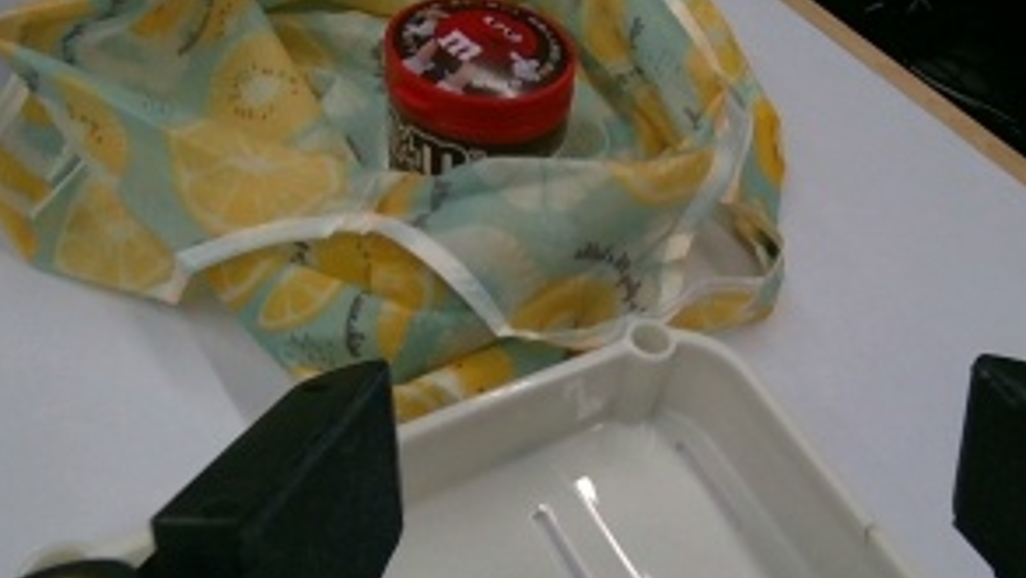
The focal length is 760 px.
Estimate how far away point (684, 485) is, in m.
0.252
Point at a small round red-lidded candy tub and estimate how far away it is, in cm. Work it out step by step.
Location: (477, 57)
Edges: (385, 88), (571, 77)
Size in the image = √((571 - 385)² + (88 - 77)²) = 186 px
True size ≈ 6.1 cm
Distance from the camera = focal length × true size / size in the image = 760 × 6.1 / 186 = 24.9 cm
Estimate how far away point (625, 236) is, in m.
0.243
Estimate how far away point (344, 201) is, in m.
0.232
